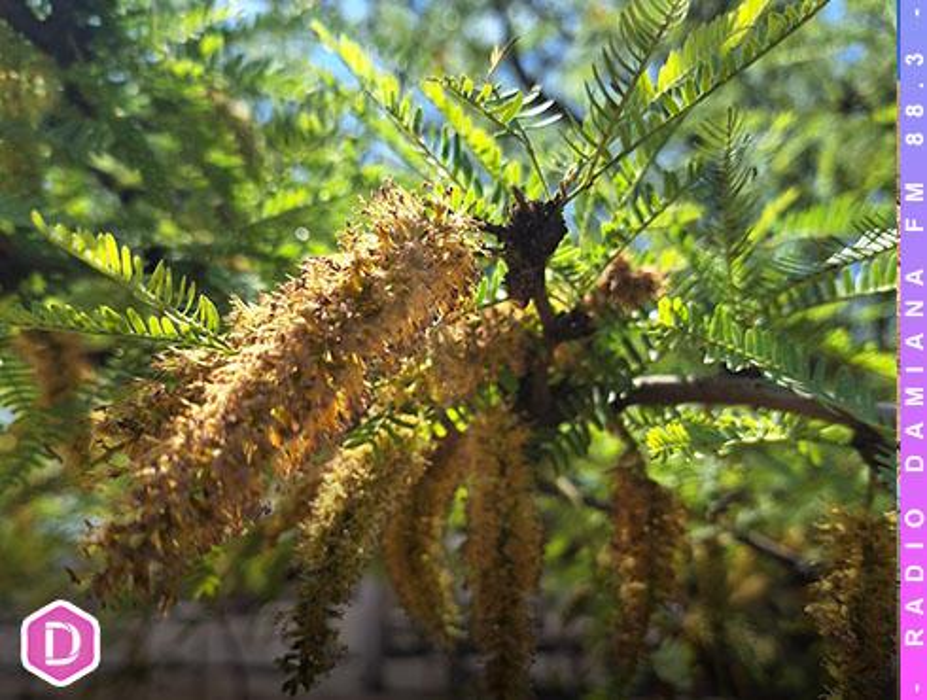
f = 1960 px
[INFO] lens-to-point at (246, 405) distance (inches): 11
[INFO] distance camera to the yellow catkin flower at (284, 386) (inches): 11
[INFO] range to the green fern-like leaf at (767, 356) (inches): 13
